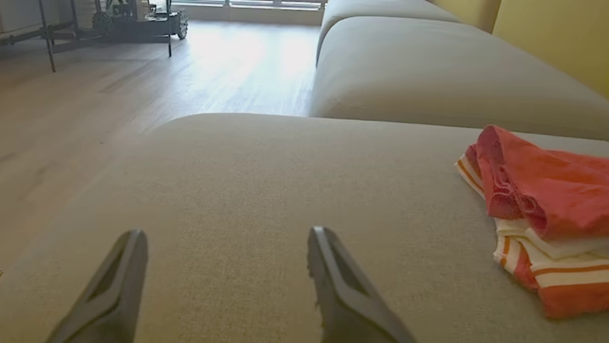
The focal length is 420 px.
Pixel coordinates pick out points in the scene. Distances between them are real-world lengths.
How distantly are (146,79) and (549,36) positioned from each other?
64.87 inches

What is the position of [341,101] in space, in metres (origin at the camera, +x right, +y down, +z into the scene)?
(0.066, -0.132, 0.812)

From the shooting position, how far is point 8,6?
2.070 meters

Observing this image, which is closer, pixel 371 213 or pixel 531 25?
pixel 371 213

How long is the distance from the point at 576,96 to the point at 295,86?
1.298 m

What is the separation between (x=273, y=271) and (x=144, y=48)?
8.651ft

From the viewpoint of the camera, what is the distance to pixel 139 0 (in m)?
2.789

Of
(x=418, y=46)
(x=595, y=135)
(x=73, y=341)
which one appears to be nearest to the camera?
(x=73, y=341)

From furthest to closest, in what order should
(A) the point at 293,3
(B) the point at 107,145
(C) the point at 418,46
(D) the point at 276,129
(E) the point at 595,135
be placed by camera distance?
(A) the point at 293,3 → (B) the point at 107,145 → (C) the point at 418,46 → (E) the point at 595,135 → (D) the point at 276,129

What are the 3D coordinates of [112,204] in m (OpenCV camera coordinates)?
(-0.183, 0.032, 0.371)

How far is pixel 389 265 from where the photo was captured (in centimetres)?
32.0

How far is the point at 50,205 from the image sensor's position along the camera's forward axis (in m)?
1.026

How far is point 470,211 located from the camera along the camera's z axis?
1.271ft

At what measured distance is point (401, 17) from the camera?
1714 millimetres

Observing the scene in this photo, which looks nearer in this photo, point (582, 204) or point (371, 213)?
point (582, 204)

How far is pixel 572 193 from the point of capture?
1.109 ft

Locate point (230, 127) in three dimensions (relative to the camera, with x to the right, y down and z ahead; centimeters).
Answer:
(-9.9, -6.0, 54.9)

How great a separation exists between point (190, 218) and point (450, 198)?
233 mm

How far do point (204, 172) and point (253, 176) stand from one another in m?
0.053

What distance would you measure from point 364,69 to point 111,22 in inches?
96.02

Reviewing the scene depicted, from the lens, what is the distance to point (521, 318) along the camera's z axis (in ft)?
0.962

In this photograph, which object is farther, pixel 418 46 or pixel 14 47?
pixel 14 47

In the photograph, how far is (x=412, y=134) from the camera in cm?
54.4
